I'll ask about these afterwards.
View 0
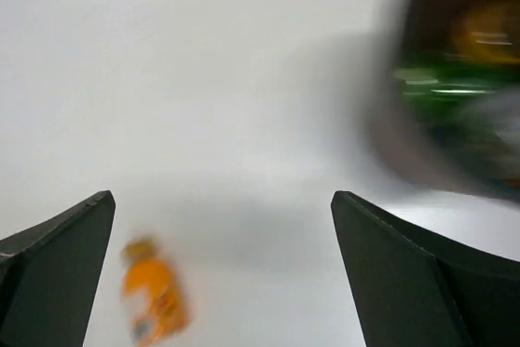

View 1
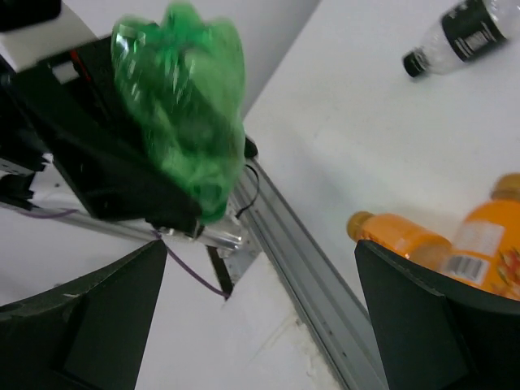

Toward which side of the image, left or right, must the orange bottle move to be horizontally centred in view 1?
left

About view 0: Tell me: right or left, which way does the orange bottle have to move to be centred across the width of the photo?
right

